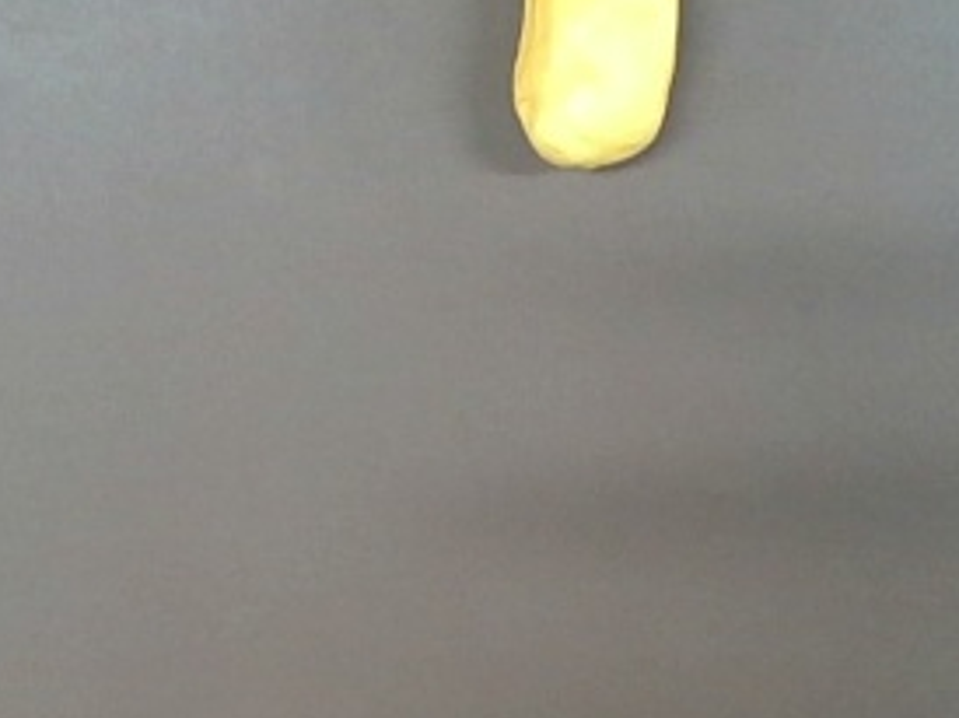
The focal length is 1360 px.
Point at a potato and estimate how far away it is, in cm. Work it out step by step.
Location: (600, 26)
Edge pixels: (523, 40), (677, 40)
Apparent span = 677 - 523 = 154 px
Actual span: about 5.6 cm
Depth = focal length * actual span / apparent span = 1360 * 5.6 / 154 = 49.5 cm
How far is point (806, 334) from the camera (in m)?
0.561
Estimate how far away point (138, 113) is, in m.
0.545
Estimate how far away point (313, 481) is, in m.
0.580
